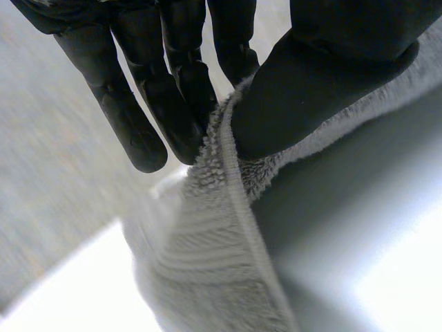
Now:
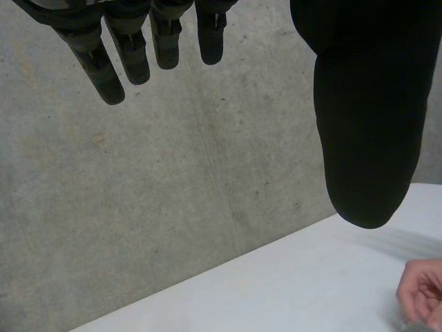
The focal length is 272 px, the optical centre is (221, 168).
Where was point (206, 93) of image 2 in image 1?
out of view
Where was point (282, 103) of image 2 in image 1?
out of view
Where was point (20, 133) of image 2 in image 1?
out of view
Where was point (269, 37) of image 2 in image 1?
out of view
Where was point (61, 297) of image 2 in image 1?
[34, 233]
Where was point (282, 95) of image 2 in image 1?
out of view
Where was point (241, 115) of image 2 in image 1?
out of view
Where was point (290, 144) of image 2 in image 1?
out of view
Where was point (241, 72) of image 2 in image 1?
out of view
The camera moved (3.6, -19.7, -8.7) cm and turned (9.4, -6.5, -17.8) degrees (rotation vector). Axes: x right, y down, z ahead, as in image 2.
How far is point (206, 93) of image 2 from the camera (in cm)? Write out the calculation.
Match in image 1: out of view, so can't triangulate
Depth by eye ≈ 71.1 cm
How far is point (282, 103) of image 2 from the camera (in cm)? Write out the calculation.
Match in image 1: out of view, so can't triangulate
Depth by eye ≈ 78.0 cm
